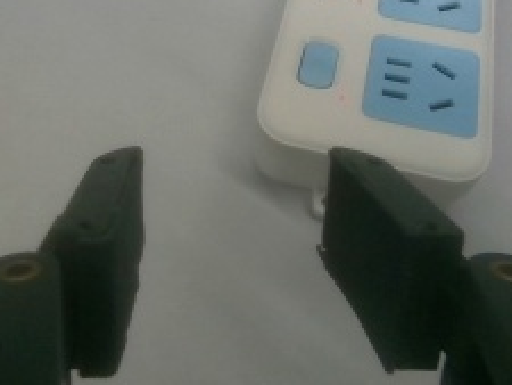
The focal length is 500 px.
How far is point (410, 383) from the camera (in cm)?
14.4
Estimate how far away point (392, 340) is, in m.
0.075
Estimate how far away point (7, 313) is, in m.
0.061
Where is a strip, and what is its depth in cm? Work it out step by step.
Pixel: (392, 28)
Opposite edges: (273, 45), (492, 49)
Span in pixels = sqrt((492 - 273)^2 + (49 - 45)^2) = 219 px
Actual span ≈ 7.2 cm
Depth = focal length * actual span / span in pixels = 500 * 7.2 / 219 = 16.4 cm
